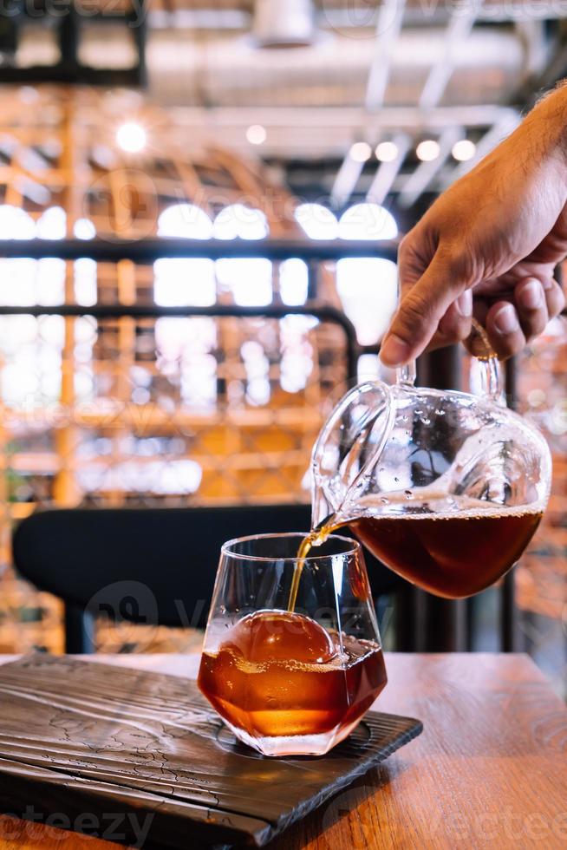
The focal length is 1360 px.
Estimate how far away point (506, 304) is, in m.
0.794
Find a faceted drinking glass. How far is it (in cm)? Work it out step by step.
Position in the image: (294, 646)
Edge pixels: (290, 533), (292, 754)
Apparent span = sqrt((292 - 290)**2 + (754 - 533)**2) = 221 px
True span ~ 9.4 cm
Distance from the camera = focal length * true span / apparent span = 1360 * 9.4 / 221 = 57.8 cm
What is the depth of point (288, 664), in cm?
56.8
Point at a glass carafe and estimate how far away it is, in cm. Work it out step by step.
Position in the image: (433, 479)
Edge pixels: (319, 437), (539, 519)
Apparent span = sqrt((539 - 319)**2 + (519 - 437)**2) = 235 px
True span ~ 11.0 cm
Distance from the camera = focal length * true span / apparent span = 1360 * 11.0 / 235 = 63.7 cm
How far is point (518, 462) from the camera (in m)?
0.640
